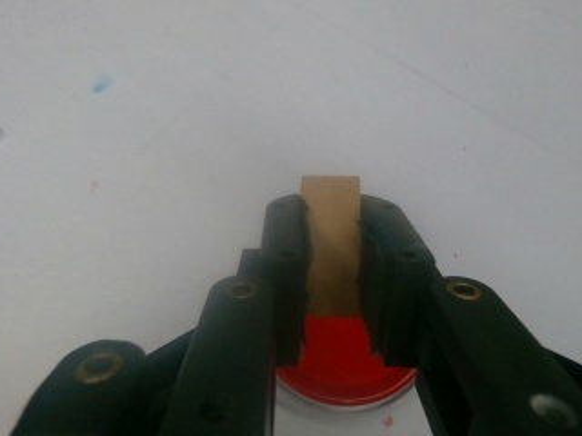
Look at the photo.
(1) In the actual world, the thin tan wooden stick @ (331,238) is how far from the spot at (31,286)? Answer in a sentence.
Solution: The direct distance between the thin tan wooden stick @ (331,238) and the spot at (31,286) works out to 14.0cm.
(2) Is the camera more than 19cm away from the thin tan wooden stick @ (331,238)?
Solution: No
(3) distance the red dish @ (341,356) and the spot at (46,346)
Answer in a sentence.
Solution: The straight-line distance between the red dish @ (341,356) and the spot at (46,346) is 11.8cm.
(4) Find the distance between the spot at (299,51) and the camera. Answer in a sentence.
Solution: The spot at (299,51) sits 22.7cm from the camera.
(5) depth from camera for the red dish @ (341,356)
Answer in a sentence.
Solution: From the viewpoint of this photo, the red dish @ (341,356) is 14.8cm away.
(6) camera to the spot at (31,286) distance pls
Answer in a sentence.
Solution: The spot at (31,286) appears at a camera distance of 16.8cm.
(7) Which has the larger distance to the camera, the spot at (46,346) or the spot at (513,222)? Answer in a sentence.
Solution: Looking at the spot at (46,346) and the spot at (513,222), the one further back is the spot at (513,222).
